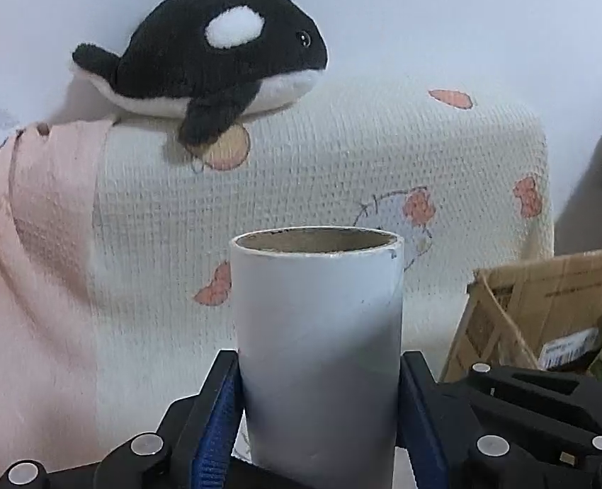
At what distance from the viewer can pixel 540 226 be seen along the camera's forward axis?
0.52 meters

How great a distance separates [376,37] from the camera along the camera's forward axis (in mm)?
484

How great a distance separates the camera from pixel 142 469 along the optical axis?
0.07 meters

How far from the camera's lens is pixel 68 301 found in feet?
1.27

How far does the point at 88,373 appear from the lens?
405mm

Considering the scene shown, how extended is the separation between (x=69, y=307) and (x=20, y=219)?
10.5 cm

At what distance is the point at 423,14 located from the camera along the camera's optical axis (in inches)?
19.10

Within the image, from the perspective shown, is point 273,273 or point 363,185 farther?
point 363,185

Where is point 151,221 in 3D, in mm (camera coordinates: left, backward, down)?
(135, -378, -21)

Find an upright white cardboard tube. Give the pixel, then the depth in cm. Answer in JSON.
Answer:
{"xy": [318, 347], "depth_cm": 9.3}

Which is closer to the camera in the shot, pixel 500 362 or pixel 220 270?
pixel 500 362

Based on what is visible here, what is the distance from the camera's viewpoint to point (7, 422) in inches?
11.72

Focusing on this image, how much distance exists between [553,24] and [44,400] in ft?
2.77

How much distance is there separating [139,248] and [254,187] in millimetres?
122

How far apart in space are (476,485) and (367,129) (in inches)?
15.04

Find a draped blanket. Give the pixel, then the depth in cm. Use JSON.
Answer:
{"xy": [336, 177], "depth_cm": 42.0}

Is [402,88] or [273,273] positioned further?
[402,88]

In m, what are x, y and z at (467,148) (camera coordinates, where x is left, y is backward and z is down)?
(-0.183, -0.449, -0.107)

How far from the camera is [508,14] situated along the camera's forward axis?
517mm
